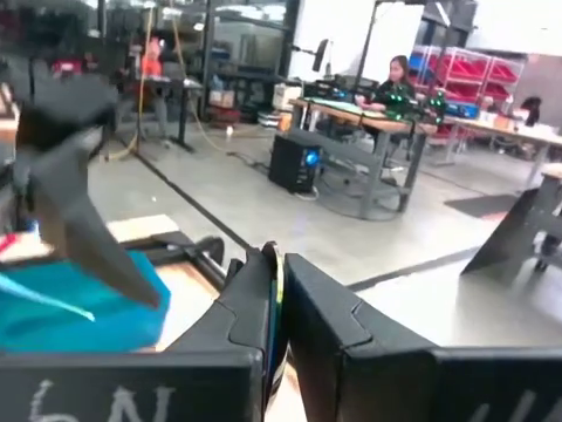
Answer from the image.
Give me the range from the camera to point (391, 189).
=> That's 363.9 cm.
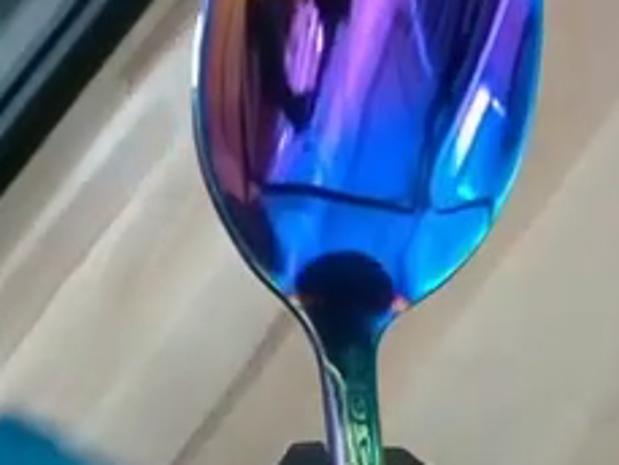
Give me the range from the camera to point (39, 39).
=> That's 35.2 cm.
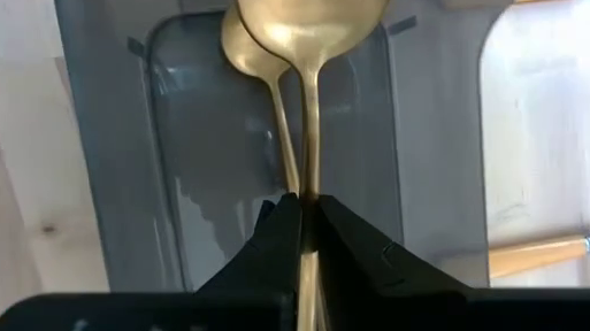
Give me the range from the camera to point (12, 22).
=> That's 14.8 cm.
